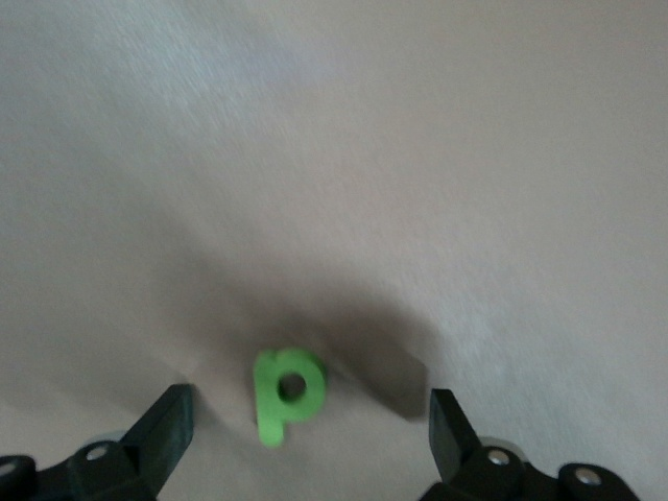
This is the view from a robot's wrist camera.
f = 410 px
jaw alignment to the green letter located at (290, 391) (centimeters): left by 0.7; up by 1.2
